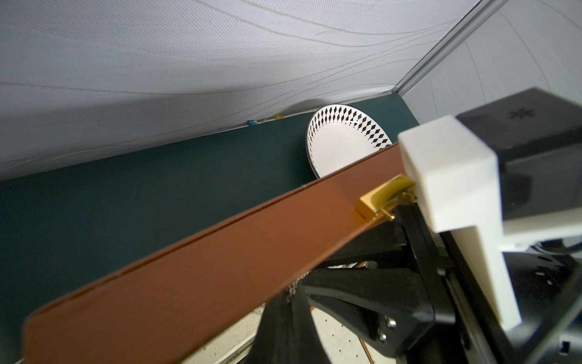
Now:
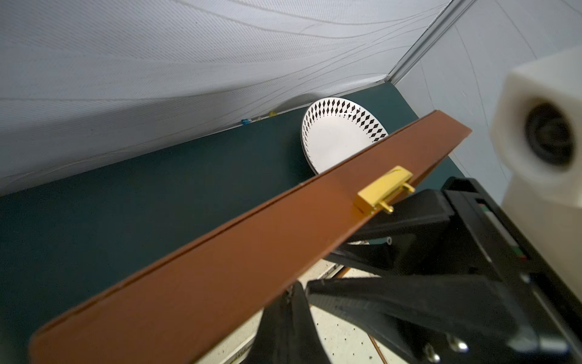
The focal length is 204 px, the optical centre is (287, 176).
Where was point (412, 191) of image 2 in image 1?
moved
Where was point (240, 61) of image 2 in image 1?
[250, 62]
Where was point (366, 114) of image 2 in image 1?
[372, 123]
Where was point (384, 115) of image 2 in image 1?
[389, 126]
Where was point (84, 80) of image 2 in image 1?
[94, 70]
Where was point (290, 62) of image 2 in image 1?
[299, 66]
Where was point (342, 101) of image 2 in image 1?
[349, 109]
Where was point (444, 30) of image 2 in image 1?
[454, 45]
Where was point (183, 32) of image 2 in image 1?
[196, 30]
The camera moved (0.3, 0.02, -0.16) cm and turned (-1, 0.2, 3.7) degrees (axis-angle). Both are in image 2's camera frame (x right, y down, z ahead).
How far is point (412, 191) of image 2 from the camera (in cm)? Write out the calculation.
In image 1: it moved, so can't triangulate
Depth ≈ 9.4 cm
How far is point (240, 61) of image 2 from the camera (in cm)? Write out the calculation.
In image 1: (250, 62)
Lens distortion: small, but non-square pixels can throw off triangulation
Depth ≈ 26.4 cm
